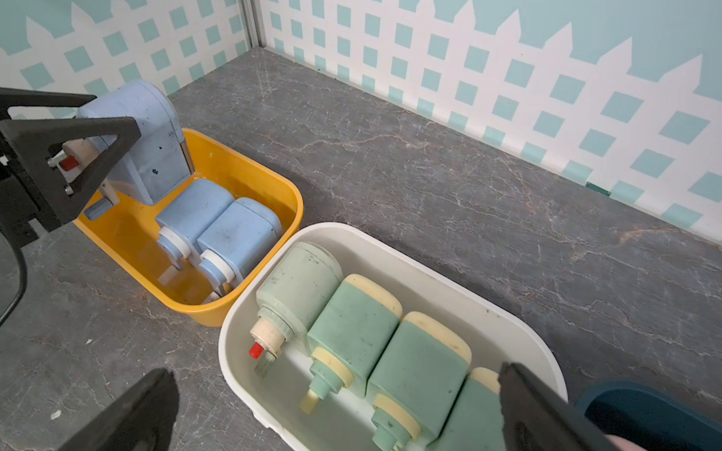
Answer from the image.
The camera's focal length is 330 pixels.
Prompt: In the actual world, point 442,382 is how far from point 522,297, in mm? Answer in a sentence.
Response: My estimate is 173 millimetres.

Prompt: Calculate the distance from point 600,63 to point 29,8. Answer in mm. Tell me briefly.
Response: 733 millimetres

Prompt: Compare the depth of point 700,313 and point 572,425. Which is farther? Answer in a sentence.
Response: My answer is point 700,313.

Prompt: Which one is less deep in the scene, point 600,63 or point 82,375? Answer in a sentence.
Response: The nearer one is point 82,375.

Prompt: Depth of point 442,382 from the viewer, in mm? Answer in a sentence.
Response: The camera is 232 millimetres from point 442,382.

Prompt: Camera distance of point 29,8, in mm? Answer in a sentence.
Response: It's 392 millimetres away.

